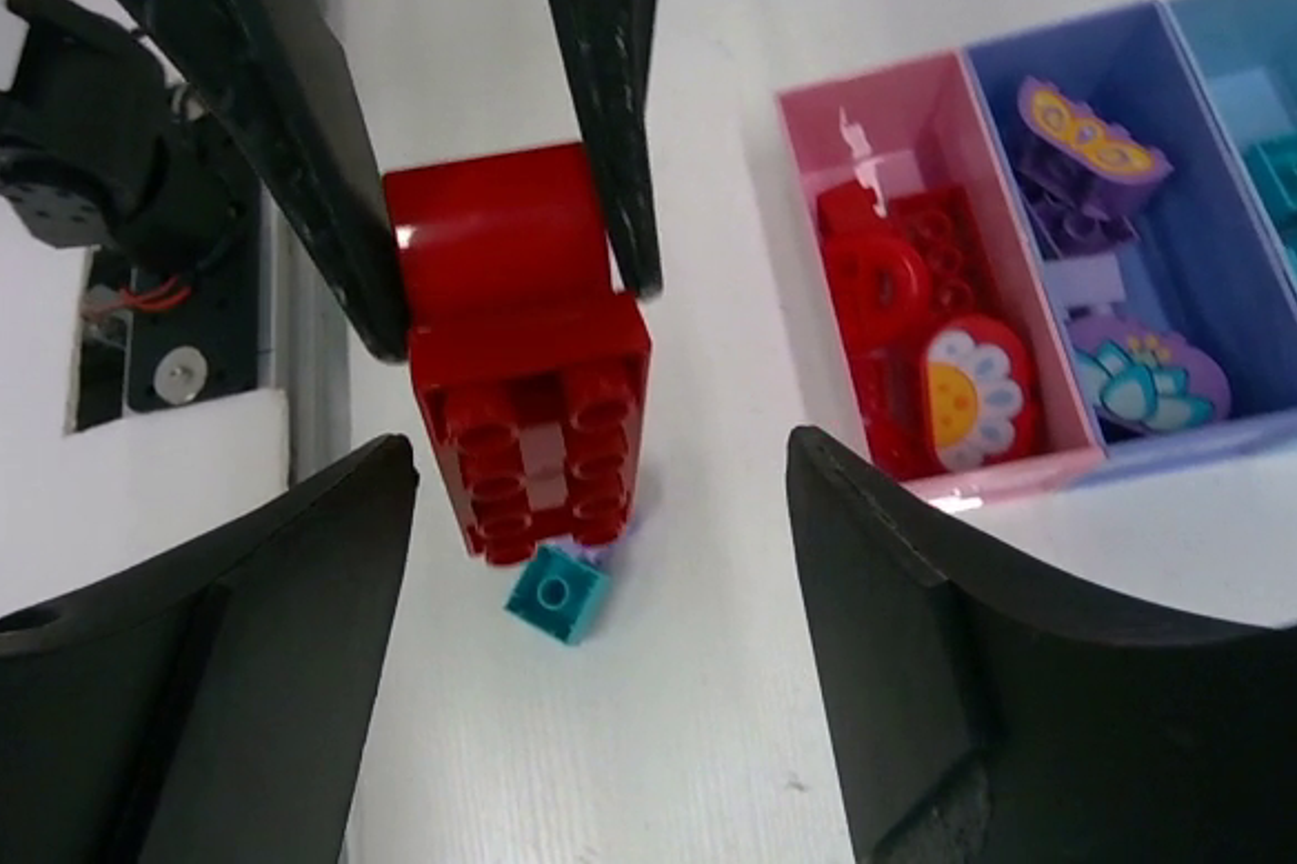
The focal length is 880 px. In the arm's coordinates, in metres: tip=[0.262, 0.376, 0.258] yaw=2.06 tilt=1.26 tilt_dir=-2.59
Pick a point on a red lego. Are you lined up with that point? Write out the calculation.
Red lego: pixel (529, 354)
Spot straight below the gripper: (600, 451)
Gap right in the picture ≈ -0.001 m
Gap up in the picture ≈ 0.004 m
Picture right, in the arm's axes = (cos(yaw), sin(yaw)) = (cos(2.06), sin(2.06)) = (-0.470, 0.883)
Picture up, in the arm's axes = (-sin(yaw), cos(yaw)) = (-0.883, -0.470)
Move = gap right × picture right + gap up × picture up = -0.001 × (-0.470, 0.883) + 0.004 × (-0.883, -0.470) = (-0.003, -0.003) m
Target = tip + move = (0.262, 0.376) + (-0.003, -0.003) = (0.259, 0.373) m
Length of the move = √((-0.003)² + (-0.003)²) = 0.004 m
Lined up (within 0.02 m)? 0.004 < 0.02, so yes
